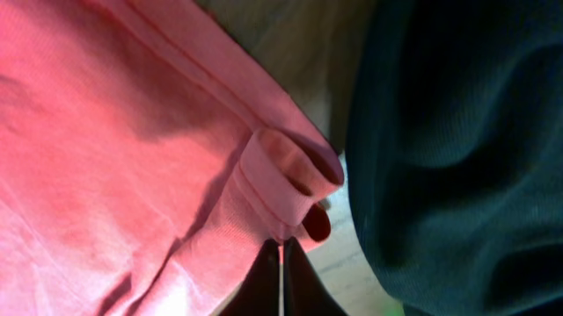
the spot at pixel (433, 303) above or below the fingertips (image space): Below.
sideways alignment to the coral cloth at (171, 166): Left: 4.1 centimeters.
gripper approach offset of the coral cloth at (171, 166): 2.6 centimeters.
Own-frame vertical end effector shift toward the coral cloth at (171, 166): Up.
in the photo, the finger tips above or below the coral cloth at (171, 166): Below.
